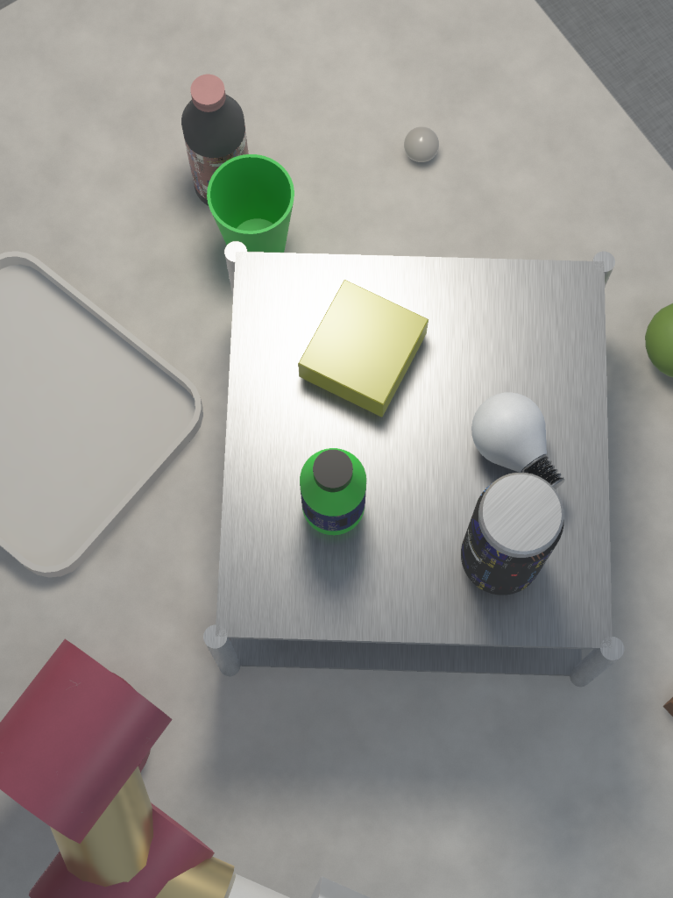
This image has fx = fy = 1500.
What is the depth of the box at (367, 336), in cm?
123.6
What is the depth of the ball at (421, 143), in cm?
145.7
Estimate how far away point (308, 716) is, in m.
1.343
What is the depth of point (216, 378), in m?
1.433
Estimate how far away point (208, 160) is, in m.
1.384
